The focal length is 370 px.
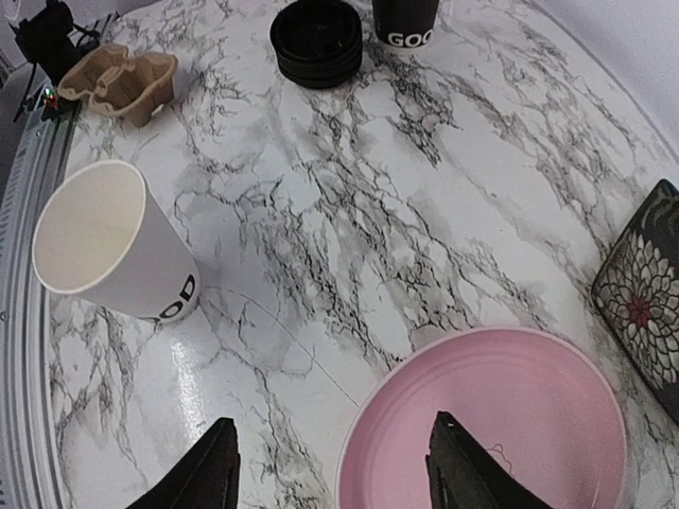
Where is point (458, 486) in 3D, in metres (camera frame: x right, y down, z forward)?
(0.031, 0.056, 0.072)

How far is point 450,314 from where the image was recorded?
0.816ft

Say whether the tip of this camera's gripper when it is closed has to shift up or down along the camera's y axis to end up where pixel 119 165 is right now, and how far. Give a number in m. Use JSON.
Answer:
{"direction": "up", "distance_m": 0.104}

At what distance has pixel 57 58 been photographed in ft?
1.250

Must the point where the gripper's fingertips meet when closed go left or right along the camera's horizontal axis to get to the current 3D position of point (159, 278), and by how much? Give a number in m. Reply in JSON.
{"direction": "left", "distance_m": 0.105}

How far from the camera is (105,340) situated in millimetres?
258

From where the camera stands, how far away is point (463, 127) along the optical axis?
0.320 m

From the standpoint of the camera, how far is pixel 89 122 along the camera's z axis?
382 millimetres

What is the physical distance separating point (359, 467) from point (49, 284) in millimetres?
213

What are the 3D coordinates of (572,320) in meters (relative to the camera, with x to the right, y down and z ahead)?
(0.186, 0.053, 0.236)

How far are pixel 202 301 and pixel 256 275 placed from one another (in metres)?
0.047

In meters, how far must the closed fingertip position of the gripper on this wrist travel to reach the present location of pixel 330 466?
0.148

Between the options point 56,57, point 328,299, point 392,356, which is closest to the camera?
point 392,356

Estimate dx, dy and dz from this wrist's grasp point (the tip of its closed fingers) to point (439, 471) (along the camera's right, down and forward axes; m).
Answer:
(0.029, 0.009, -0.008)

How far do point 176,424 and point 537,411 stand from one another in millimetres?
254

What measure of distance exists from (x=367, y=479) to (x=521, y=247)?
207mm

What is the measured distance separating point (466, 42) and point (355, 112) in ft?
0.641

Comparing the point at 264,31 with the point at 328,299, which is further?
the point at 264,31

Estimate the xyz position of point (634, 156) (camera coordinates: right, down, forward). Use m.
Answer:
(0.335, -0.105, 0.296)

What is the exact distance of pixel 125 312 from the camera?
0.677 feet

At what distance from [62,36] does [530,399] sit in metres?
0.684

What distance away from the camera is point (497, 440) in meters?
0.204

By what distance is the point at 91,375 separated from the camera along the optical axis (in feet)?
0.808

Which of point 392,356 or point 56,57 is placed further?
point 56,57

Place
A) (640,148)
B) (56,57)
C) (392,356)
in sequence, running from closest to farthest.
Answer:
1. (392,356)
2. (640,148)
3. (56,57)

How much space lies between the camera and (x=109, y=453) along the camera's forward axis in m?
0.219

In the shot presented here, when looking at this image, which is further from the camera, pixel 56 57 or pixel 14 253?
pixel 56 57
